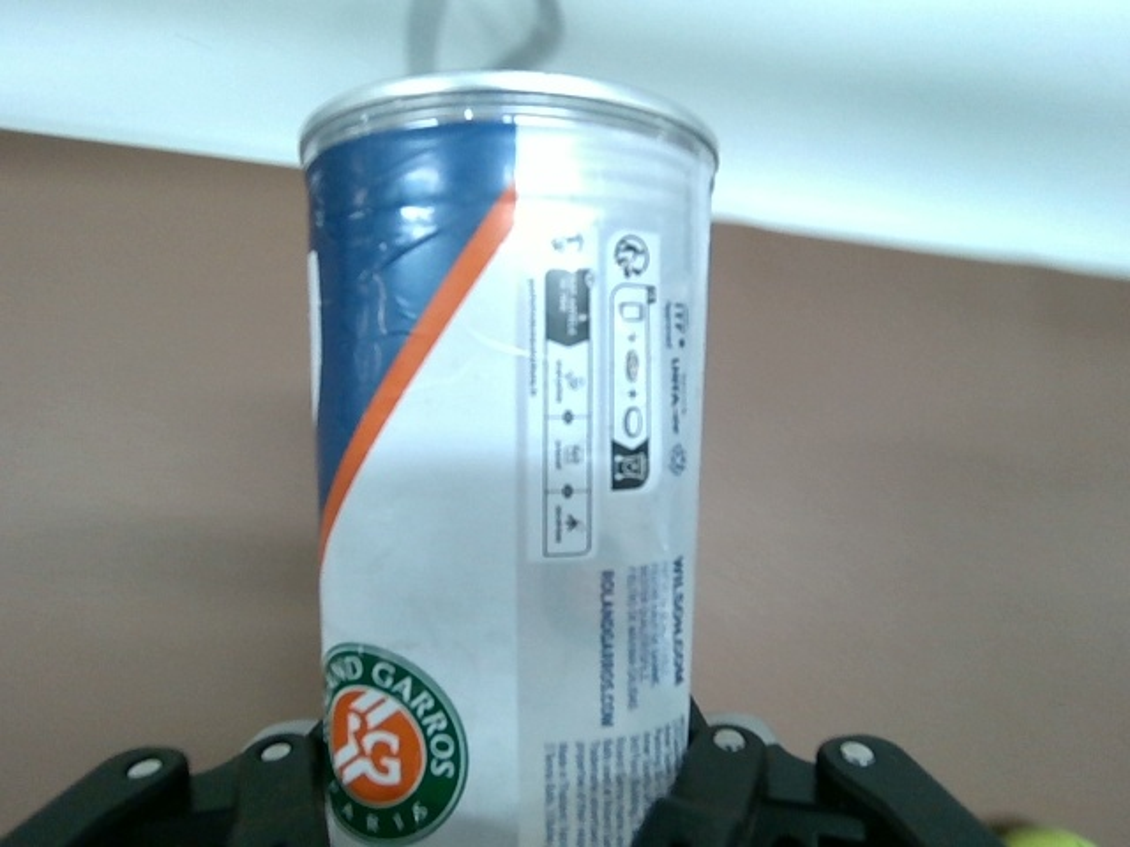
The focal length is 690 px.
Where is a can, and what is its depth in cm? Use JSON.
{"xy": [514, 406], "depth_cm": 10.2}
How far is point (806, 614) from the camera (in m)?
0.384
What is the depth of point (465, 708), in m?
0.103
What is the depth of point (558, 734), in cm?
10.5
